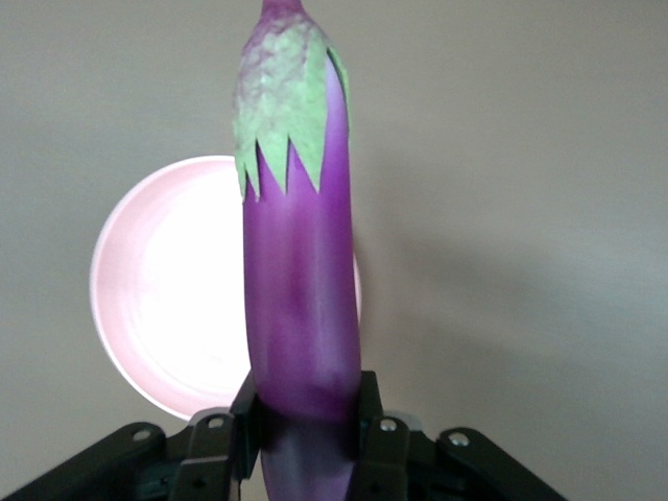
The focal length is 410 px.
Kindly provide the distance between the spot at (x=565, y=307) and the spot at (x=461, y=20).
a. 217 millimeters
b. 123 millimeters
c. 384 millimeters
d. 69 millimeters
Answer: a
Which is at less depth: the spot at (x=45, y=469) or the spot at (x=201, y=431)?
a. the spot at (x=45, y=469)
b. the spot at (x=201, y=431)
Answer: b
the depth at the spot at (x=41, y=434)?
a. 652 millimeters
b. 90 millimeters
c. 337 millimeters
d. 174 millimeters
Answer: c
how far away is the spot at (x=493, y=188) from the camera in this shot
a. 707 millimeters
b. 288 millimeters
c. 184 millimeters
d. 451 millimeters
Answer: b
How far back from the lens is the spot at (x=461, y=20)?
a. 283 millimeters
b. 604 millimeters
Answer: a
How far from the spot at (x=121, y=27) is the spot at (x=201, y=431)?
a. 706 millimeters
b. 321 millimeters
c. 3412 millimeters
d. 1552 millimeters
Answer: b
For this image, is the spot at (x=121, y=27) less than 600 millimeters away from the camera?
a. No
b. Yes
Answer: b
